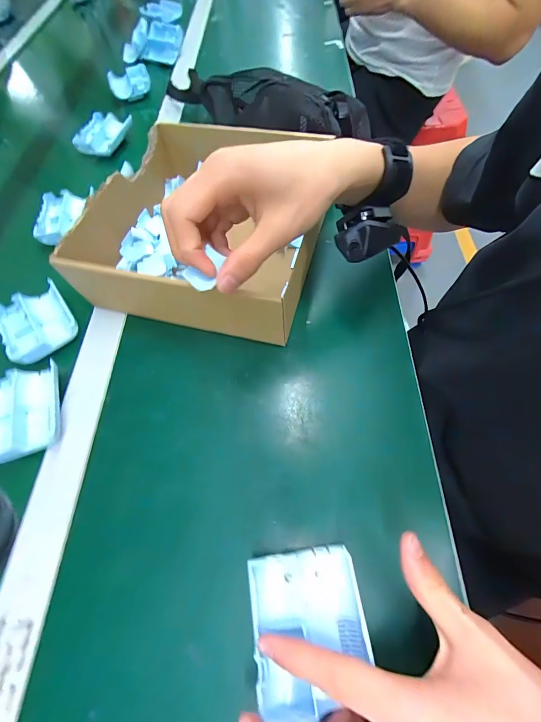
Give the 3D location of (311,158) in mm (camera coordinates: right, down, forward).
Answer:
(27, -131, 204)

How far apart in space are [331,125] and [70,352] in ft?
1.318

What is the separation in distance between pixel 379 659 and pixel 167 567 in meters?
0.160

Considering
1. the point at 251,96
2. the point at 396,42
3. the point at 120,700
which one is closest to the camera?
the point at 120,700

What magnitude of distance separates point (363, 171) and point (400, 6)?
2.299 feet

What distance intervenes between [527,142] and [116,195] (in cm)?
37.0

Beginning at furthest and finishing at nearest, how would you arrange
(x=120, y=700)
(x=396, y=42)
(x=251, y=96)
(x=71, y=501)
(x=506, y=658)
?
1. (x=396, y=42)
2. (x=251, y=96)
3. (x=71, y=501)
4. (x=120, y=700)
5. (x=506, y=658)

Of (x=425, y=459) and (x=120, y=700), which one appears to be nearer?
(x=120, y=700)

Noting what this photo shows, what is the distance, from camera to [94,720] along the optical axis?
202 mm

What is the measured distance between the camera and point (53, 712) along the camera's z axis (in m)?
0.203

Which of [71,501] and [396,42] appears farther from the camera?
[396,42]

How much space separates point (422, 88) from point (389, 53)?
0.106m

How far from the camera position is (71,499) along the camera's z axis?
10.65 inches

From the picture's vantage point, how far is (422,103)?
0.761 meters

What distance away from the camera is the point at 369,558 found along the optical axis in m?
0.249

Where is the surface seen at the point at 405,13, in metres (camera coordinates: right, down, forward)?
(0.267, -0.686, 0.619)

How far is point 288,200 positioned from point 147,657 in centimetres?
32.9

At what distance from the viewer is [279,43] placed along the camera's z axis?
2.154 feet

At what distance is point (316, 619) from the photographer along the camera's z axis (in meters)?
0.207

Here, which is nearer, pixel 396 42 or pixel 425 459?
pixel 425 459

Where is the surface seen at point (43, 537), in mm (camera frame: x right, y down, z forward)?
(-185, 144, 255)

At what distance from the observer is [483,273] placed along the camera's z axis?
235mm

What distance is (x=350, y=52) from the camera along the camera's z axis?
0.764 m
